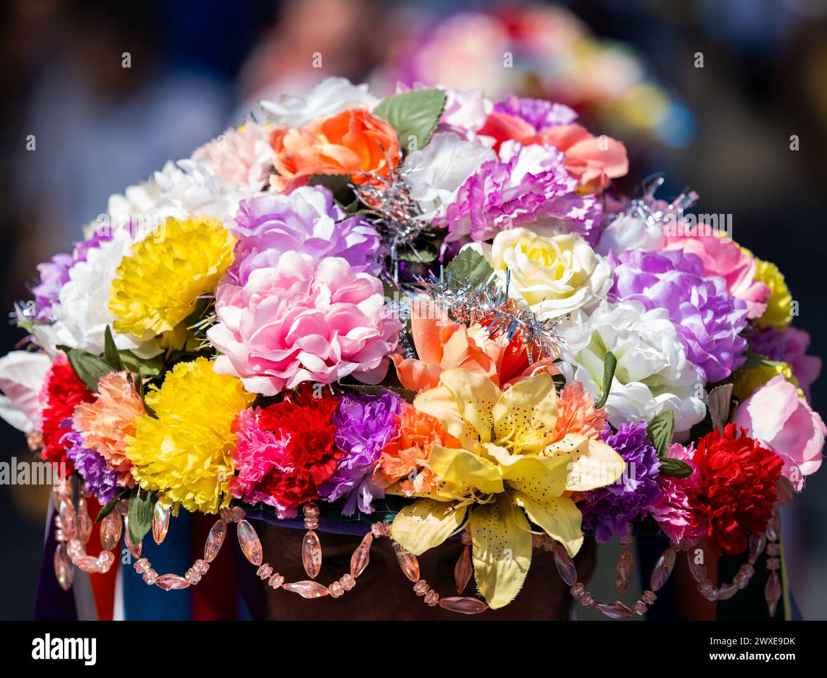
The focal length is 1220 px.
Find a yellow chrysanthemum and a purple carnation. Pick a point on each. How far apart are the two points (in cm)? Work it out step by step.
Yellow chrysanthemum: at (189, 437), depth: about 57.9 cm
Purple carnation: at (523, 195), depth: about 61.8 cm
Difference in the image plane: about 20.0 cm
Depth difference = 61.8 - 57.9 = 3.9 cm
Straight-line distance = sqrt(difference in the image plane^2 + depth difference^2) = sqrt(20.0^2 + 3.9^2) = 20.4 cm
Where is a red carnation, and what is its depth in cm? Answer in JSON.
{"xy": [733, 488], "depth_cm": 58.4}
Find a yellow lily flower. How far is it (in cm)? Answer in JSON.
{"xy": [502, 477], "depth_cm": 55.0}
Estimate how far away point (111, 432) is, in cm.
60.2
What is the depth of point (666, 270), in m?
0.618
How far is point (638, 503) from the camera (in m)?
0.569
